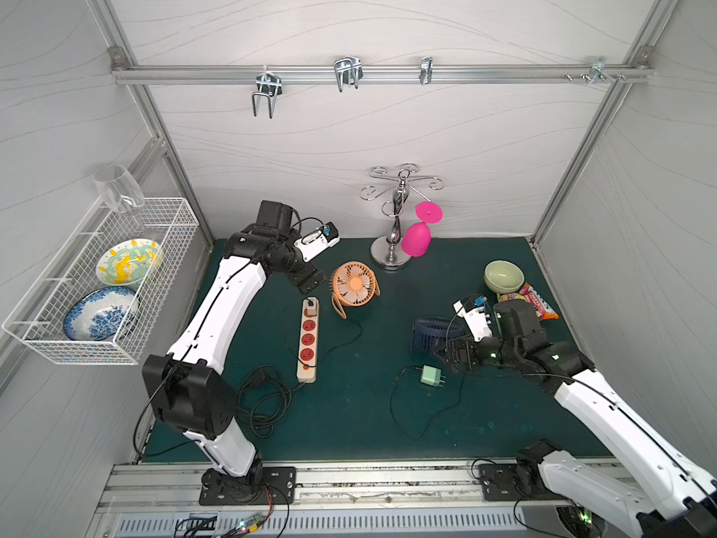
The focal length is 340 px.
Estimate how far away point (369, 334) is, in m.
1.006
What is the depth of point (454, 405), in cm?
87.0
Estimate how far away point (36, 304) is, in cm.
58.1
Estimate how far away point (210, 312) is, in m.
0.492
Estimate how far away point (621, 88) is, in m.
0.852
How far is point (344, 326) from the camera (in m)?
1.019
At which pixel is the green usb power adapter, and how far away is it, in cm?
(432, 376), 88.8 cm
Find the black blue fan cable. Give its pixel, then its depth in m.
(444, 409), 0.871 m
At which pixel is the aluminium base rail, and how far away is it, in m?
(129, 487), 0.760 m
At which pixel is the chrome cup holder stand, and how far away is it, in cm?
(388, 252), 119.0 cm
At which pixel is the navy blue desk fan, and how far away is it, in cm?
(426, 331), 88.9 cm
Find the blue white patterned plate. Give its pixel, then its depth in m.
(97, 314), 0.639 m
